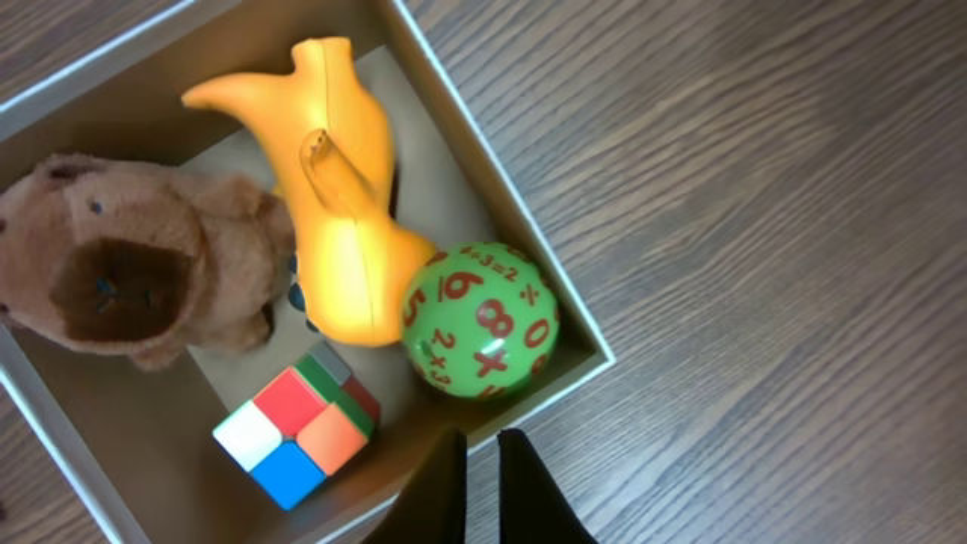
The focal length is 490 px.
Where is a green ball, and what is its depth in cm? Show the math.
Pixel: (481, 318)
Edges: (404, 320), (558, 320)
Apparent size = 558 - 404 = 154 px
Actual size: about 5.9 cm
Distance = focal length * actual size / apparent size = 490 * 5.9 / 154 = 18.8 cm
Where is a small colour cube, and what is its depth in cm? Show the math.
Pixel: (296, 431)
Edges: (267, 385), (337, 469)
Apparent size = sqrt((337 - 267)^2 + (469 - 385)^2) = 109 px
Actual size: about 4.9 cm
Distance = focal length * actual size / apparent size = 490 * 4.9 / 109 = 22.0 cm
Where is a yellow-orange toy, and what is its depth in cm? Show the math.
Pixel: (318, 121)
Edges: (267, 74), (399, 338)
Apparent size = sqrt((399 - 267)^2 + (338 - 74)^2) = 295 px
Actual size: about 12.6 cm
Distance = focal length * actual size / apparent size = 490 * 12.6 / 295 = 20.9 cm
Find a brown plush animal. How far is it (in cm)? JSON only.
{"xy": [145, 247], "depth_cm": 17.1}
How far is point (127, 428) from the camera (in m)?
0.20
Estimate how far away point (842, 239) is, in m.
0.28
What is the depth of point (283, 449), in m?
0.22
